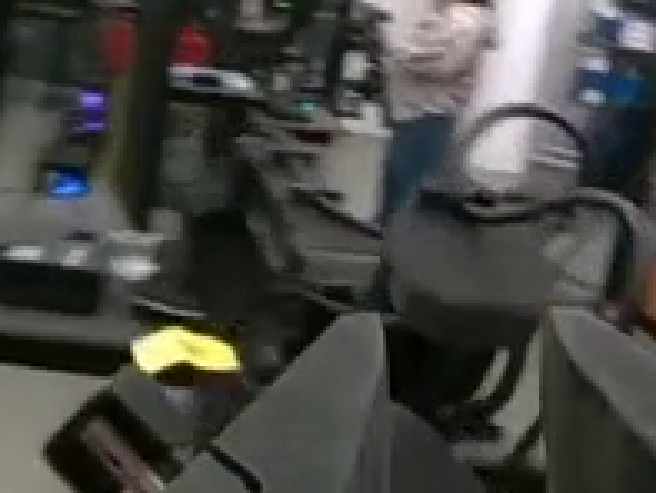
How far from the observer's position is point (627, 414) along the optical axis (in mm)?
82

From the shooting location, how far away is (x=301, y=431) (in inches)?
3.14

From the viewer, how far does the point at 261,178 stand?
0.642 metres

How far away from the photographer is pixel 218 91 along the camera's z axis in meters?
3.589

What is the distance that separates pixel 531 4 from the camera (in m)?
5.357

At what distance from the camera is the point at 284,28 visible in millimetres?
5376

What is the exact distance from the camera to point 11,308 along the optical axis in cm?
117.9

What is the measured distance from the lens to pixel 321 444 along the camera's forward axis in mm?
77

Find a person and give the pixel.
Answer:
(447, 64)
